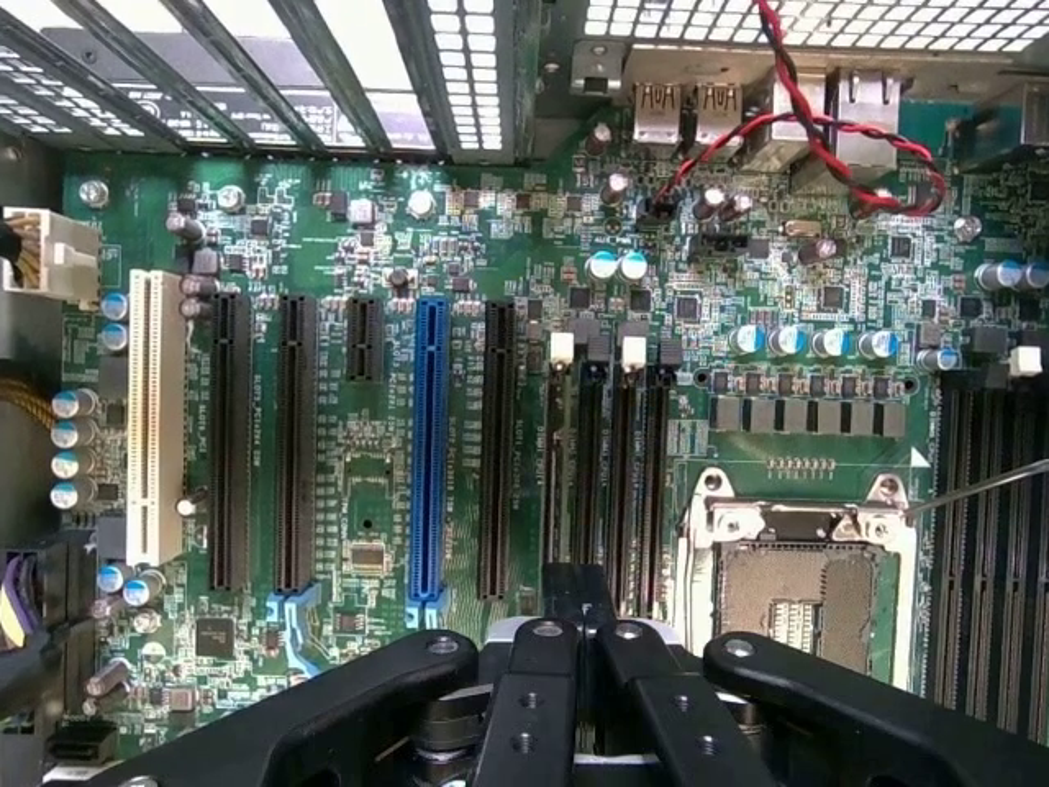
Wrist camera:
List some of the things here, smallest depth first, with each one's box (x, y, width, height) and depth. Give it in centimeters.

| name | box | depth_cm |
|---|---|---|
| white plastic connector | [2, 208, 100, 102] | 17.9 |
| white plastic connector | [621, 336, 26, 38] | 18.2 |
| white plastic connector | [549, 331, 26, 38] | 18.3 |
| white plastic connector | [126, 271, 59, 295] | 18.4 |
| white plastic connector | [1010, 346, 32, 31] | 18.4 |
| green motherboard | [64, 130, 982, 626] | 20.1 |

